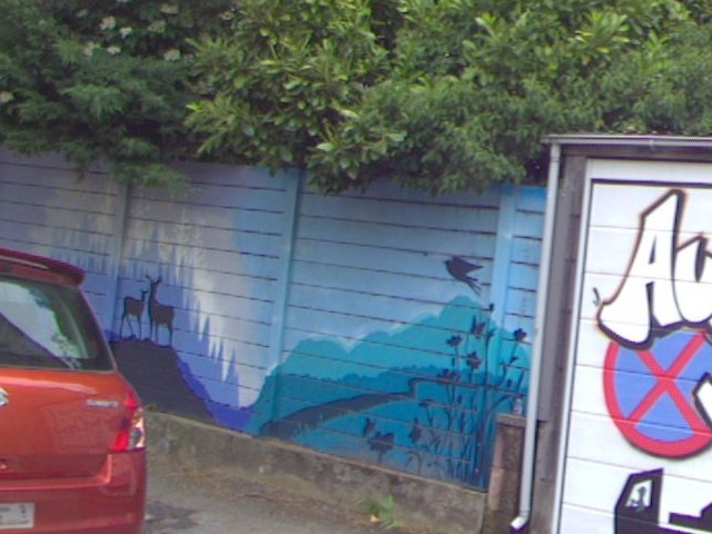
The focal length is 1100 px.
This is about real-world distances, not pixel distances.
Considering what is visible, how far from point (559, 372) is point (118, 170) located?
138 inches

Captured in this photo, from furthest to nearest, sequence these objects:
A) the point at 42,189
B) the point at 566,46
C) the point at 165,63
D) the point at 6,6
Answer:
the point at 42,189
the point at 165,63
the point at 6,6
the point at 566,46

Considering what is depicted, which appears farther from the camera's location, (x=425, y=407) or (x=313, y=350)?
(x=313, y=350)

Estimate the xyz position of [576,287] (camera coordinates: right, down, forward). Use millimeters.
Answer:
(1268, 113, 6284)

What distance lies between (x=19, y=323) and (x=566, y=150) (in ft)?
9.97

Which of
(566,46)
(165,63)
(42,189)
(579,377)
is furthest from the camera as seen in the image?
(42,189)

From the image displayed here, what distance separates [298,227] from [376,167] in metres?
1.17

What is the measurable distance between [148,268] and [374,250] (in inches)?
88.2

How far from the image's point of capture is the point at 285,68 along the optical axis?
22.0 feet

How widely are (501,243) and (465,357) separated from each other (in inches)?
28.7

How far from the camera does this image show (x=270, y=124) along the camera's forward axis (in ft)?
22.8

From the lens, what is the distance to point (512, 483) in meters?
6.35

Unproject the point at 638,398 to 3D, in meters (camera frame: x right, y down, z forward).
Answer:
(1.58, 0.72, 6.06)

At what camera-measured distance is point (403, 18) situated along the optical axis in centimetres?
754

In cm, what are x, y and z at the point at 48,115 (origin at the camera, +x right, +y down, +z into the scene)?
(-197, -96, 804)

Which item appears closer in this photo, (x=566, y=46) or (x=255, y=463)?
(x=566, y=46)

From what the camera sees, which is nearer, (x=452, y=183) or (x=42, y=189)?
(x=452, y=183)

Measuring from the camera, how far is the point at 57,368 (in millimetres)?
4695

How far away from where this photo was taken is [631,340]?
611cm

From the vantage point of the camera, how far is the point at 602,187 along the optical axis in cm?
628

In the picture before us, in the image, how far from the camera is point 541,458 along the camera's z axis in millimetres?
6317

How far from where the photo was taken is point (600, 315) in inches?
245

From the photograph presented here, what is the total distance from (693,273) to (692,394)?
0.66 meters
